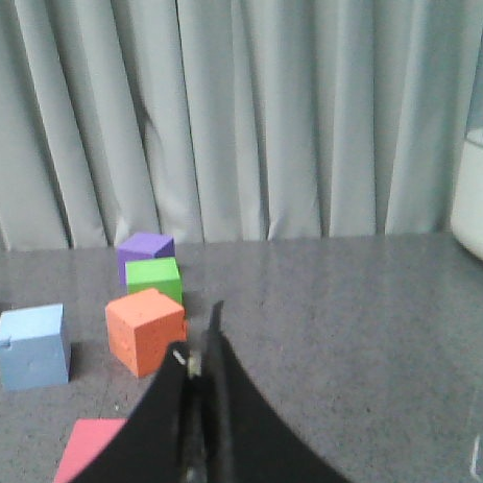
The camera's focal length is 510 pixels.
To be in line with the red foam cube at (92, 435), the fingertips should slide 73 millimetres left.
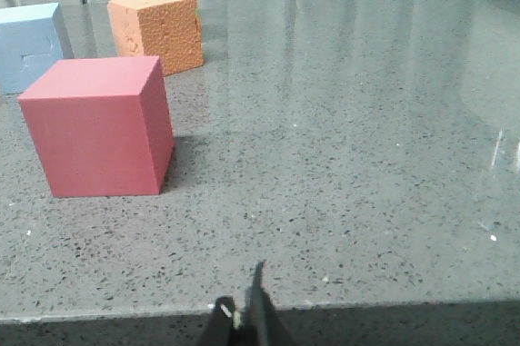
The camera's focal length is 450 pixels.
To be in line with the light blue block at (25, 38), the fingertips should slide 183 millimetres left.
